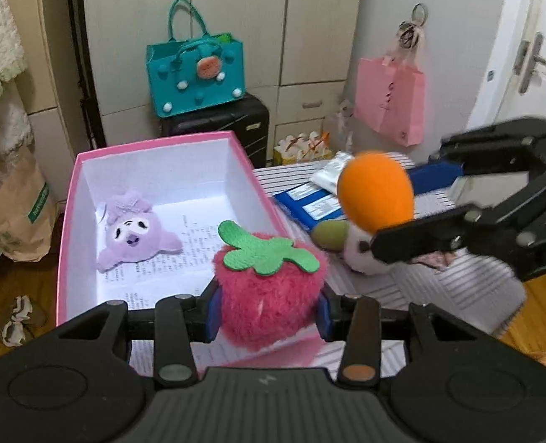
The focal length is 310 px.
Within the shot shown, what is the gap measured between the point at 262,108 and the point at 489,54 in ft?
2.46

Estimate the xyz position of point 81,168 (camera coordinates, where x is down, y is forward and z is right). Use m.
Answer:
(-0.065, 0.334, -0.238)

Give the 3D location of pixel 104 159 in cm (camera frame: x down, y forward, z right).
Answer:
(-7.6, 34.8, -21.1)

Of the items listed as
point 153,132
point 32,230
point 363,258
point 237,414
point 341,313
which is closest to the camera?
point 237,414

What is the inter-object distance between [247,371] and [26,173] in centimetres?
114.4

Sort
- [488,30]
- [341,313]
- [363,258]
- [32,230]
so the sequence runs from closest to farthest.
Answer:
[341,313] < [363,258] < [488,30] < [32,230]

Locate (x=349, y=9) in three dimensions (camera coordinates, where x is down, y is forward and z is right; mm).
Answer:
(-868, 1044, 320)

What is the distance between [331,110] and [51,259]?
4.680ft

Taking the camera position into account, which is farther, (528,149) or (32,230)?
(32,230)

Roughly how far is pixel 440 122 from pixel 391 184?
0.95m

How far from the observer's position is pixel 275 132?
4.420ft

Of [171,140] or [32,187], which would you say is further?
[32,187]

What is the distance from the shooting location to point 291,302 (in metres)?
0.12

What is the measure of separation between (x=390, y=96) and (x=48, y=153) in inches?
52.83

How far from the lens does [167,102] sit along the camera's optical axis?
850mm

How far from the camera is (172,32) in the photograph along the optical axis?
84.4 centimetres

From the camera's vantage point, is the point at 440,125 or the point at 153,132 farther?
the point at 153,132

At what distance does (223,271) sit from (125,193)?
319mm

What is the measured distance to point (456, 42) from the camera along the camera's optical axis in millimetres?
731

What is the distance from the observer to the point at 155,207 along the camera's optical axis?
0.43 meters

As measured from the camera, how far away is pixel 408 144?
38.64 inches

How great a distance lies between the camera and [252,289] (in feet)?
0.42

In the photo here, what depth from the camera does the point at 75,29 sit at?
2.777ft
